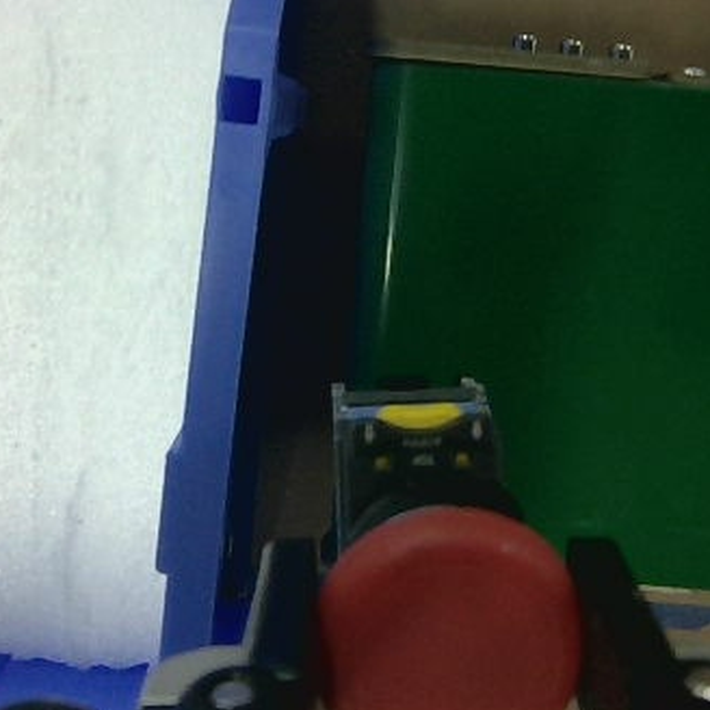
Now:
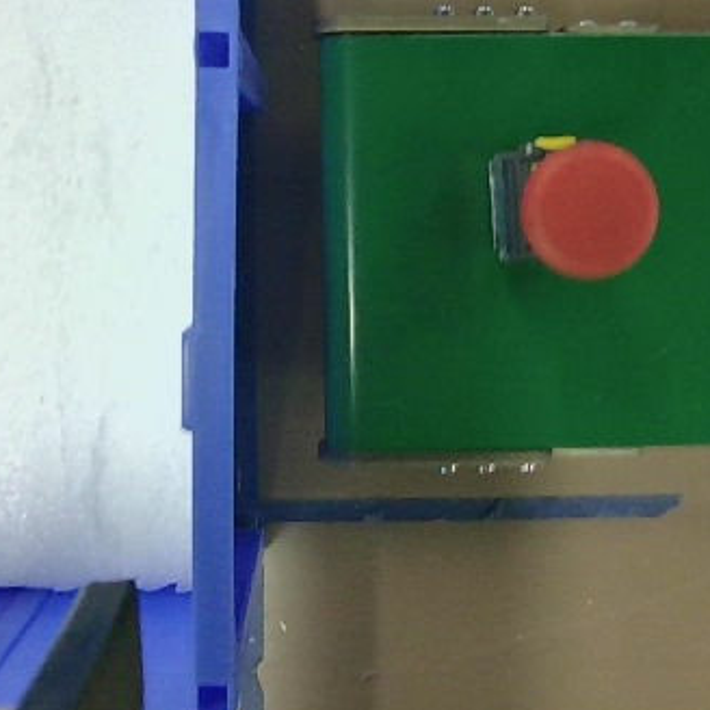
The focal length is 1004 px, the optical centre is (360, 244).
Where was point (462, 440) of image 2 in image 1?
hidden
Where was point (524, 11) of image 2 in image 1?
[621, 52]
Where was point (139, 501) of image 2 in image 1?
[114, 570]
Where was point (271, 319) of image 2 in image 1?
[291, 365]
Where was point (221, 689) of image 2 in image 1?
out of view
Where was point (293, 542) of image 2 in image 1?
hidden
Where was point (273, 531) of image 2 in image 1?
hidden
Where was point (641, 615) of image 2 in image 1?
out of view
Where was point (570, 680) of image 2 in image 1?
out of view
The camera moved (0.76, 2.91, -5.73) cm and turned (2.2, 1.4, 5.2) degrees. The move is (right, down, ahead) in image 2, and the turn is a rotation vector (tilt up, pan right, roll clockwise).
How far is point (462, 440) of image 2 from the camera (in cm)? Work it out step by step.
Same point in image 1: hidden, so can't triangulate
Depth: about 35.0 cm
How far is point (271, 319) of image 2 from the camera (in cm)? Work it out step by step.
Same point in image 1: (291, 365)
Lens distortion: small
With the camera's turn undone = (291, 365) rotated by (-2.2, -1.4, -5.2) degrees = (279, 411)
Shift in y = 411 - 319 = 92 px
Pixels from centre = 411 - 244 = 167 px
Depth = (focal length * move down - pixels from centre * move ahead) / shift = (1004 * 2.91 - 167 * (-5.73)) / 92 = (2921.64 - (-956.91)) / 92 = 3878.55 / 92 = 42.2 cm
